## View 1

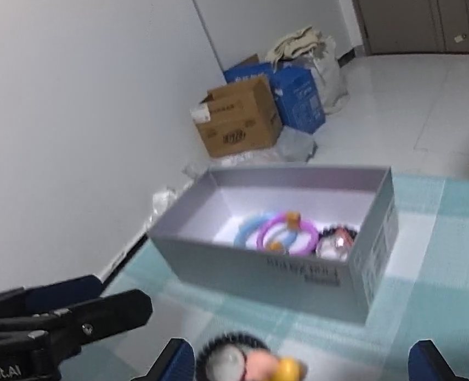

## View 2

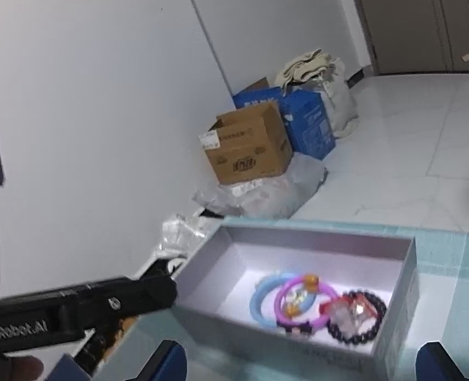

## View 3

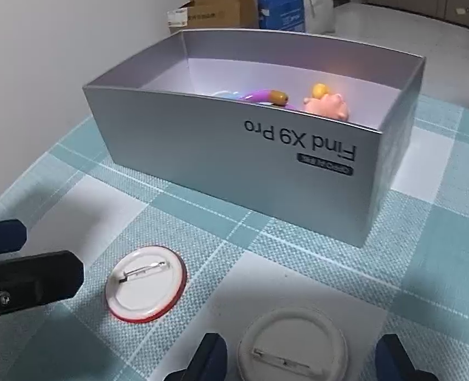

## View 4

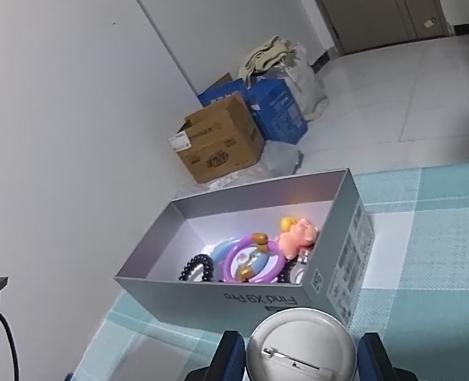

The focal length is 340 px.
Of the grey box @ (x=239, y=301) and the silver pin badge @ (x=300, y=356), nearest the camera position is the silver pin badge.
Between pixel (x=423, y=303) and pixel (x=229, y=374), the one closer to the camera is pixel (x=229, y=374).
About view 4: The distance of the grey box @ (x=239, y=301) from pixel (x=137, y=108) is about 113.6 centimeters.
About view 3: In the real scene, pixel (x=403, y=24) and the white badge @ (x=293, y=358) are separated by 211.4 centimeters, point to point.
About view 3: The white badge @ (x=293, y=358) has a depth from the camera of 11.3 centimeters.
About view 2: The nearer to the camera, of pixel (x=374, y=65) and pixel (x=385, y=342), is pixel (x=385, y=342).
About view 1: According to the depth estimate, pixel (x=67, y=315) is 12.5 centimeters from the camera.
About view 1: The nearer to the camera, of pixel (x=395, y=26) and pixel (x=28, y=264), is pixel (x=28, y=264).
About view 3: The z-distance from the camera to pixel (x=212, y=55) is 24.6 centimeters.
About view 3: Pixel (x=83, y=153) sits 25.5 centimeters from the camera.
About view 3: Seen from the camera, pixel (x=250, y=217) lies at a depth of 17.1 centimeters.
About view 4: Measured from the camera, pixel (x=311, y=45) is 221.3 centimeters away.
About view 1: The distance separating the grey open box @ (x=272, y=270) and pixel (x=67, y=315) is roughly 12.9 centimeters.
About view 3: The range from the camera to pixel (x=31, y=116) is 84.7 centimeters.
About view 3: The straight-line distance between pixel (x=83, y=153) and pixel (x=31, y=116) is 78.7 centimeters.
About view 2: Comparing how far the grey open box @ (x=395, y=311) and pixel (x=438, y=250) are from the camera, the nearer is the grey open box @ (x=395, y=311).
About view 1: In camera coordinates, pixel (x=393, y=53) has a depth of 216.2 centimeters.
